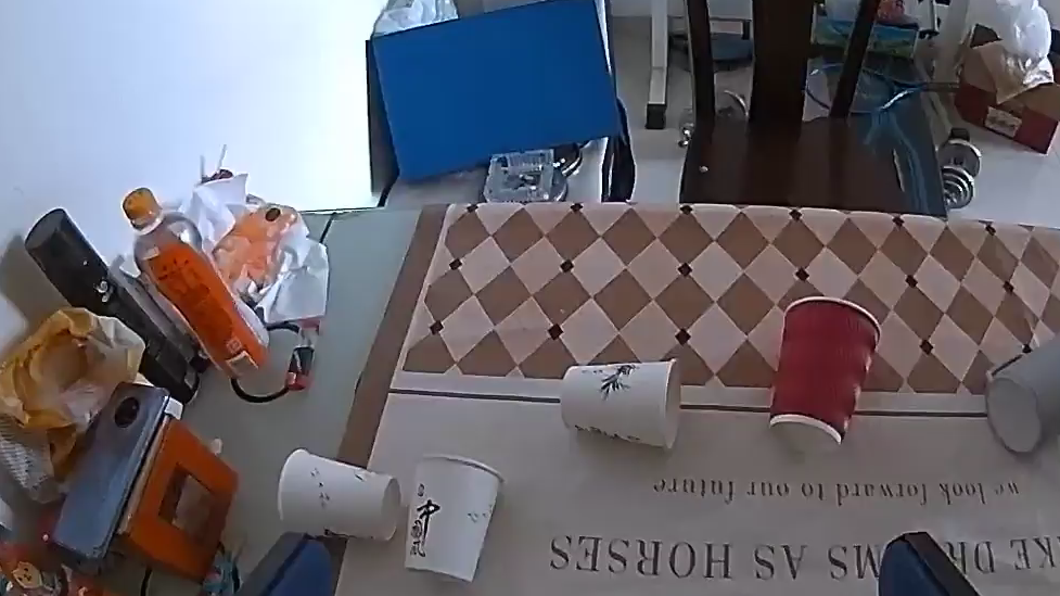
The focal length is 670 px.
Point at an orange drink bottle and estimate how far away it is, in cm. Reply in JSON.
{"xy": [199, 280], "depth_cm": 53.0}
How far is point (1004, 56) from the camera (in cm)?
174.3
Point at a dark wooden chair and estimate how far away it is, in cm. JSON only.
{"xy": [788, 41], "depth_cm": 121.7}
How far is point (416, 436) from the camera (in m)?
0.586
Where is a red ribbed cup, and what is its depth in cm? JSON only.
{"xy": [822, 370], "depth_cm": 51.7}
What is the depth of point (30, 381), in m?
0.413
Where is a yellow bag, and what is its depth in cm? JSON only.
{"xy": [55, 367], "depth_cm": 44.0}
